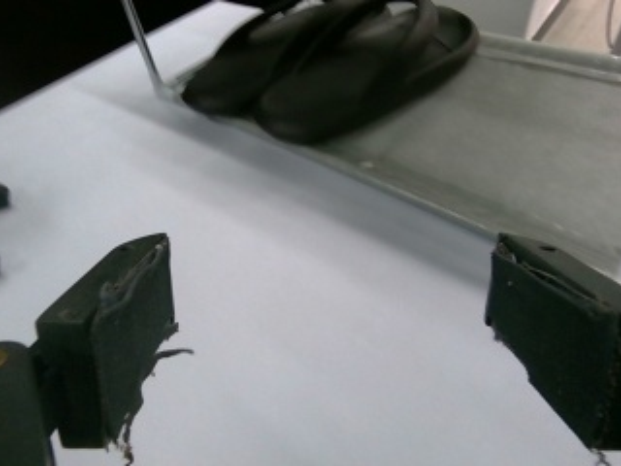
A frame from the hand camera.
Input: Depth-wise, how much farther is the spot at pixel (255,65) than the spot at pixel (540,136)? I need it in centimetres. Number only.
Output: 7.2
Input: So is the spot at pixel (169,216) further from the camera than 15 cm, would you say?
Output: Yes
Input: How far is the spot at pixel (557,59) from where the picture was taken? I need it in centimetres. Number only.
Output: 41.3
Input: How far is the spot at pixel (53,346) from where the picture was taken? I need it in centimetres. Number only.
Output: 6.3
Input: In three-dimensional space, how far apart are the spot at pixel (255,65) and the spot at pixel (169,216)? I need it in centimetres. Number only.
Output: 18.4
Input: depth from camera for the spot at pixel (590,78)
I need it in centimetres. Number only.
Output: 39.0
